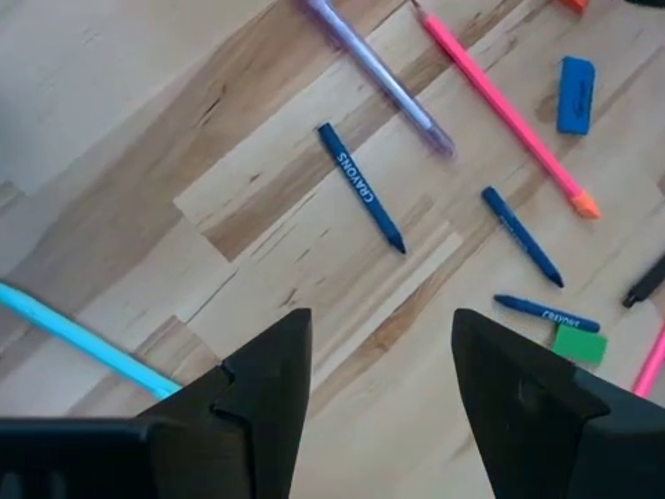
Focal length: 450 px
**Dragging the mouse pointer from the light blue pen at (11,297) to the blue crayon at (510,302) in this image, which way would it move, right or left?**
right

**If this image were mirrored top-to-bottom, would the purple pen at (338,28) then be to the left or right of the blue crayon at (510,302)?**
left

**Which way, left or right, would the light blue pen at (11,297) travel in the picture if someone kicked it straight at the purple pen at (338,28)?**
right

